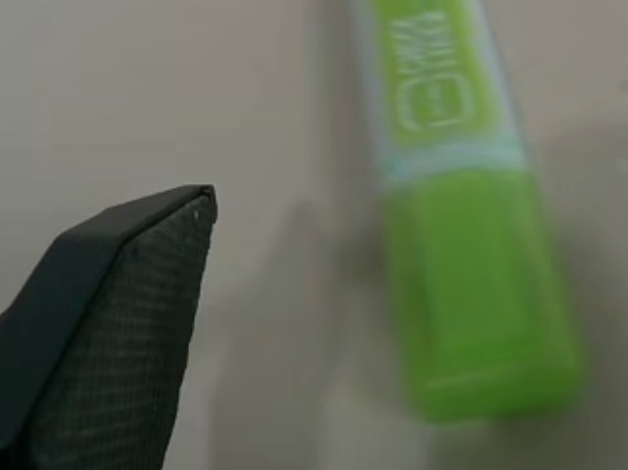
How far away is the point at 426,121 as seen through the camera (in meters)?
0.126

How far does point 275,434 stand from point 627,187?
0.226ft

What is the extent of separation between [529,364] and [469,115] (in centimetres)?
4.3

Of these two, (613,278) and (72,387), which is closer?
(72,387)

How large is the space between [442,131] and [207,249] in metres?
0.044

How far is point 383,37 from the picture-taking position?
0.138 meters

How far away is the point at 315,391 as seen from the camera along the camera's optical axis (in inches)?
4.75

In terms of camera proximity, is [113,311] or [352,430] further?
[352,430]

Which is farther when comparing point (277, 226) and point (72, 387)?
point (277, 226)

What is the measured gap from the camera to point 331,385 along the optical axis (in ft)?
0.396

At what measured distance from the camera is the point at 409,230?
117mm

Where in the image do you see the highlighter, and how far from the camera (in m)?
(446, 169), 0.120 m

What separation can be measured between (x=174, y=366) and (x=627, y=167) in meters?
0.081

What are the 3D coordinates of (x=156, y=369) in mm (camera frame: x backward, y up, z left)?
(-86, -14, 16)

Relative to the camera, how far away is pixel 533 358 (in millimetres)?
103

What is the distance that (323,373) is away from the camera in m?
0.122

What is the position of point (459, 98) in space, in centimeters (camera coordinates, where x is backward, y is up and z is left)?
(-12.6, 2.3, -2.4)

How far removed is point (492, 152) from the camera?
12.0 centimetres
